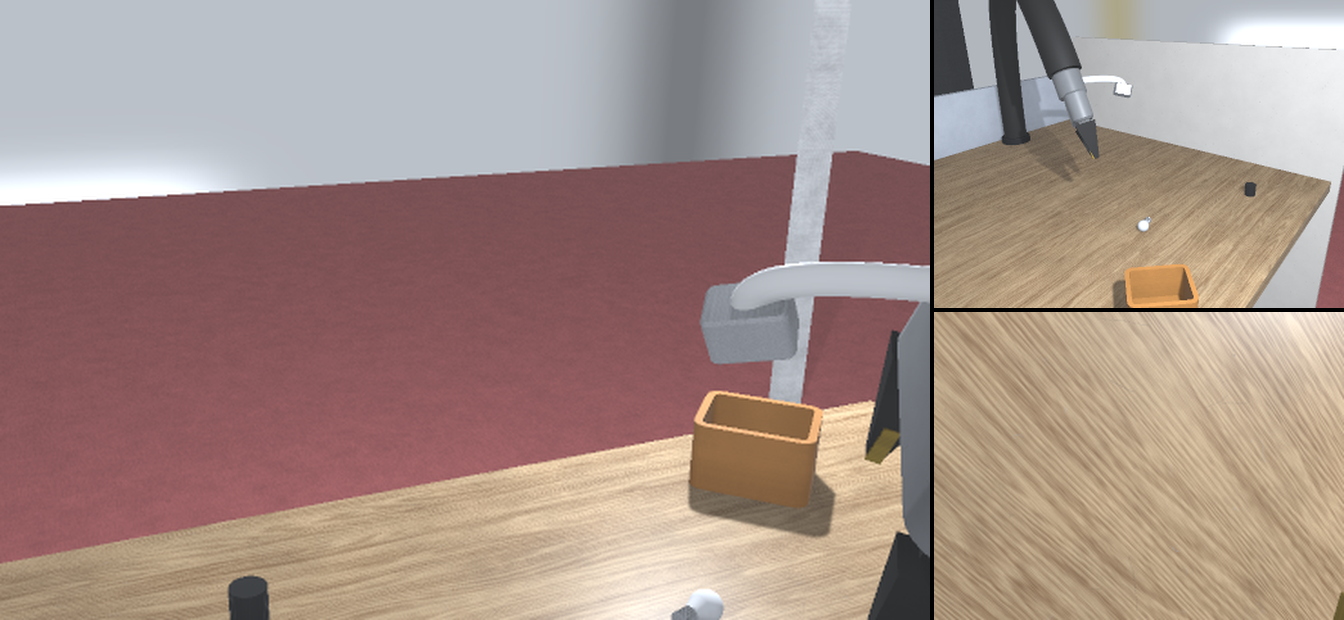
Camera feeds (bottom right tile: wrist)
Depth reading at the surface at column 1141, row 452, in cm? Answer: About 27.7 cm from the camera.
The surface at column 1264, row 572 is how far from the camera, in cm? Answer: Roughly 33.0 cm.
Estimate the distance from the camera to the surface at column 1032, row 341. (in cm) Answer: The surface at column 1032, row 341 sits about 24.0 cm away.
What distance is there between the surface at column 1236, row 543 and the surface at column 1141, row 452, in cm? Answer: It's about 7.6 cm.
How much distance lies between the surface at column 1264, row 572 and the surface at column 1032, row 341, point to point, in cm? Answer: Approximately 17.4 cm.
